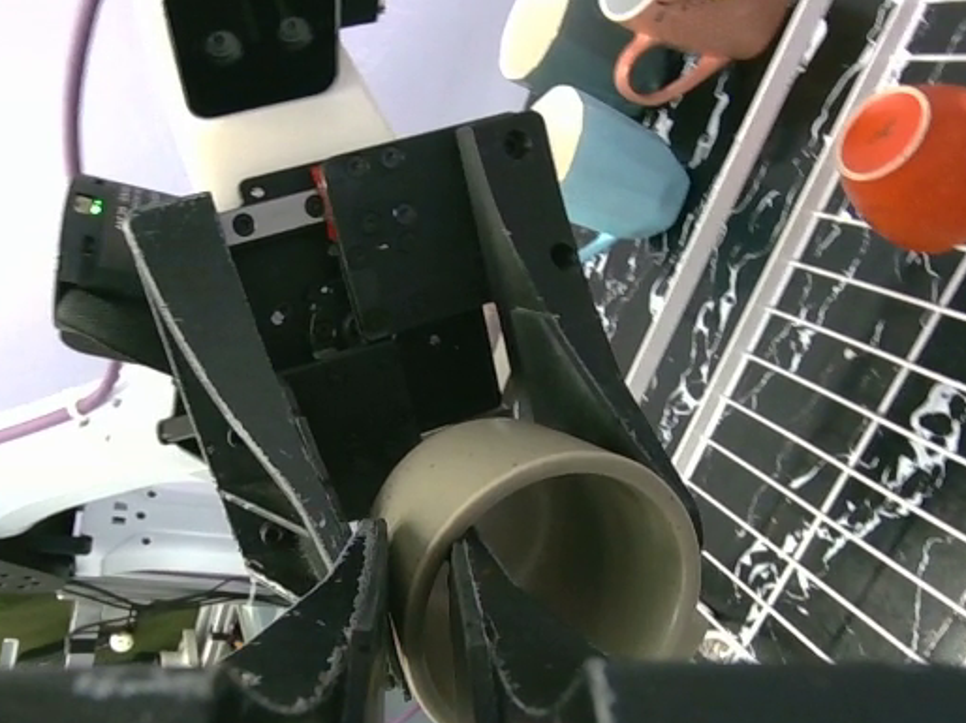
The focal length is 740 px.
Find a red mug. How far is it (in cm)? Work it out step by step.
Location: (931, 160)
Edges: (927, 86), (948, 250)
Size in pixels = sqrt((948 - 927)^2 + (250 - 86)^2) = 165 px
Actual size: about 6.9 cm
Distance from the camera = focal length * actual size / size in pixels = 740 * 6.9 / 165 = 30.9 cm
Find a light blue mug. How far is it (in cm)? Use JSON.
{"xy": [621, 160], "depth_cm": 48.4}
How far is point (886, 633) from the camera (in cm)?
35.3
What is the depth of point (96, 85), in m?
0.65
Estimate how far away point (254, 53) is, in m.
0.18
